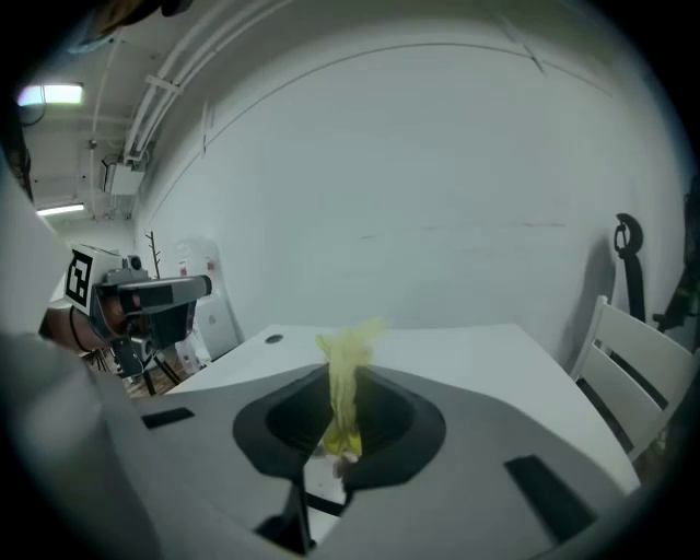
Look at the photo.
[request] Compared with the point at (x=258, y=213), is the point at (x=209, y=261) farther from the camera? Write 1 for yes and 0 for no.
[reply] 1
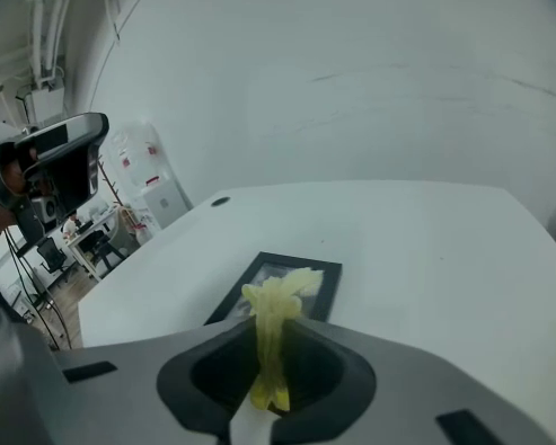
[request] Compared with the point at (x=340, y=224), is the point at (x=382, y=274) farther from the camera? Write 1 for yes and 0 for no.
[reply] 0
